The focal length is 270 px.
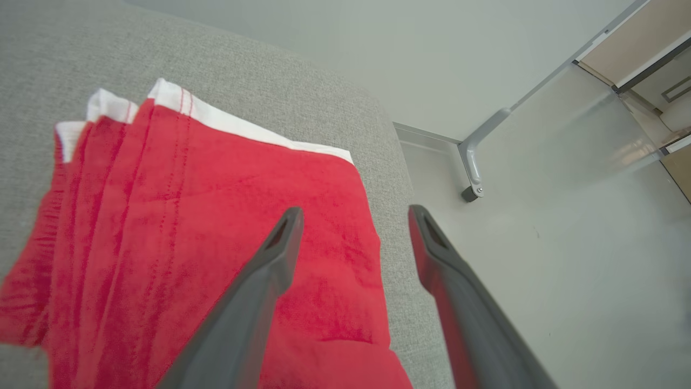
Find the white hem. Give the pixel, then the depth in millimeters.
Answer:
[243,127], 198 millimeters

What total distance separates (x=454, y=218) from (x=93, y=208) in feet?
2.71

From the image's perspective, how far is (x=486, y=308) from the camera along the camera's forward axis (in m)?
0.06

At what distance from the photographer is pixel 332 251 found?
0.18m

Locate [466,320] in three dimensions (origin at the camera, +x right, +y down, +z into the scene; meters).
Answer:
(0.029, 0.030, 0.062)

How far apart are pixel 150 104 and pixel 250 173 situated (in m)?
0.08

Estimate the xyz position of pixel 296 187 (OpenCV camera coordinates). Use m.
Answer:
(-0.035, -0.004, 0.190)

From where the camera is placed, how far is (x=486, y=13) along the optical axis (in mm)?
562

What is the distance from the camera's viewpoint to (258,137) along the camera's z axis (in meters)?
0.20

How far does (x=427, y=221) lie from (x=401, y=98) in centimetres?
72.1

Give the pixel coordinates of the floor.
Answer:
[540,259]

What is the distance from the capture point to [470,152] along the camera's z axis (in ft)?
2.98

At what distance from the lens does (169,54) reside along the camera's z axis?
7.94 inches

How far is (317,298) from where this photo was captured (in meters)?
0.16

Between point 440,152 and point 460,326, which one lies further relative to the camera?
point 440,152

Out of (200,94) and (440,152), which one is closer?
(200,94)

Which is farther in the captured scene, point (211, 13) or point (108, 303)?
point (211, 13)

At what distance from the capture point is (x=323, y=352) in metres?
0.14

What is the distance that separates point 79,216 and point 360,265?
16.1 cm
